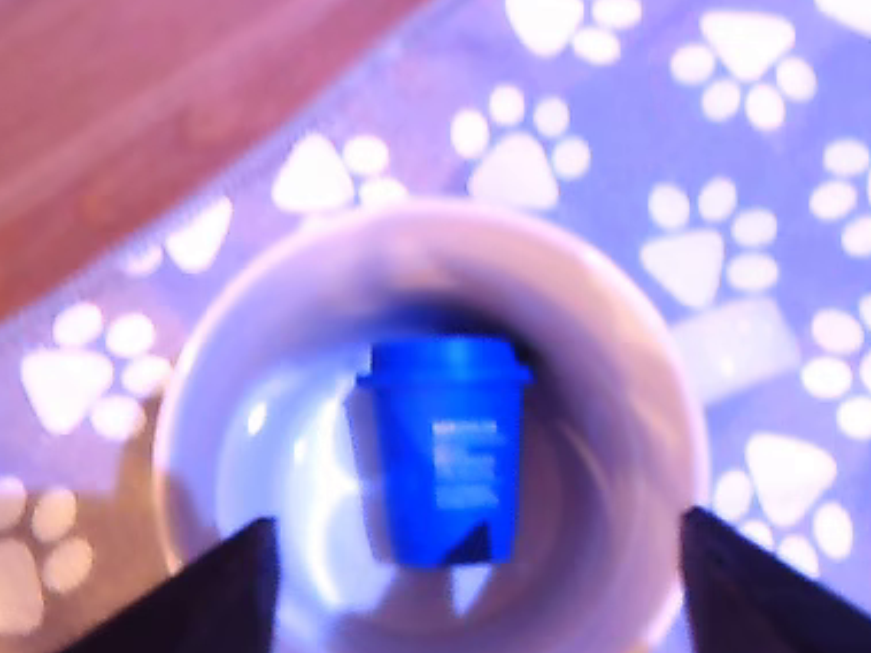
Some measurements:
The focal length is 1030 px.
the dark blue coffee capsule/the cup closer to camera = the cup
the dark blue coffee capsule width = 1.1 inches
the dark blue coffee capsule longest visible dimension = 1.8 inches
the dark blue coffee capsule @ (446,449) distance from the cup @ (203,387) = 2.1 inches
